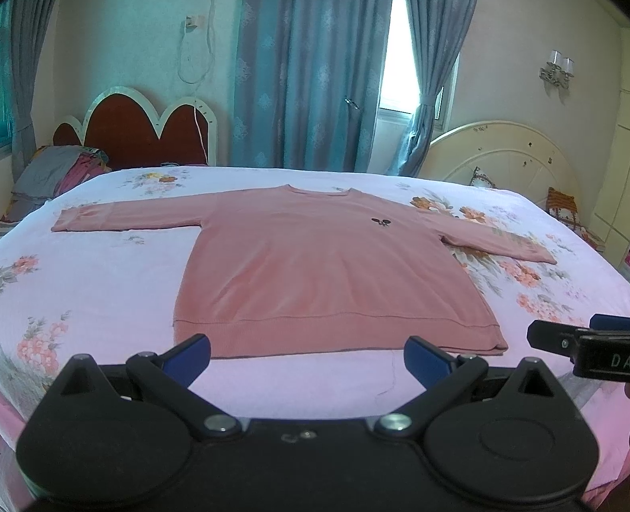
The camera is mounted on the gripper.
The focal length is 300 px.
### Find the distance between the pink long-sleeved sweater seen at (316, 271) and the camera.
45.0 cm

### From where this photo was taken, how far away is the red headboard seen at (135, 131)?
155.2 cm

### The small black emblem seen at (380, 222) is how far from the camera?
65.7 cm

